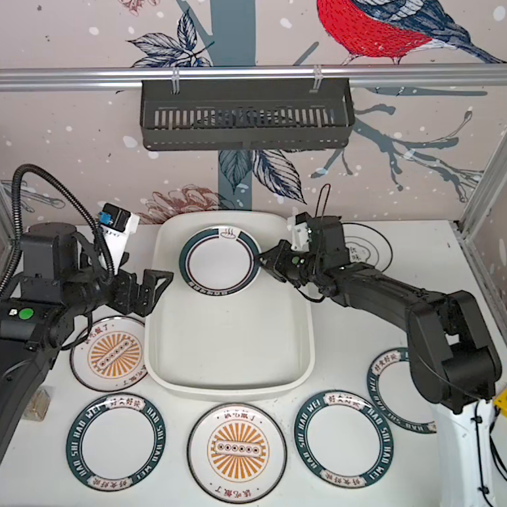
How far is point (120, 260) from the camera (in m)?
0.66
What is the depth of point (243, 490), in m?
0.82
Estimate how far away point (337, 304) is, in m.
0.82
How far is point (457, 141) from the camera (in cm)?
108.4
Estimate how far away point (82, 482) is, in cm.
82.5
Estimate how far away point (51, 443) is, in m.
0.88
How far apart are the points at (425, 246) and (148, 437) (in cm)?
79.9
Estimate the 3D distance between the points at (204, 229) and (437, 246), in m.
0.59
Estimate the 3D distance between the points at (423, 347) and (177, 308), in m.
0.58
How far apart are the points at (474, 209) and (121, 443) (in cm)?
100.6
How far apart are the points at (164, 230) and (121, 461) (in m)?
0.51
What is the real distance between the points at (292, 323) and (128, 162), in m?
0.53
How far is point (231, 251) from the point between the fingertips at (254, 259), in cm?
6.1
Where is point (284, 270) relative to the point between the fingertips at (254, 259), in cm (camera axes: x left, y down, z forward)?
-5.1, 2.4, -8.5
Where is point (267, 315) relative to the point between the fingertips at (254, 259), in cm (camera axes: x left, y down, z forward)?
-3.0, 12.4, 1.9
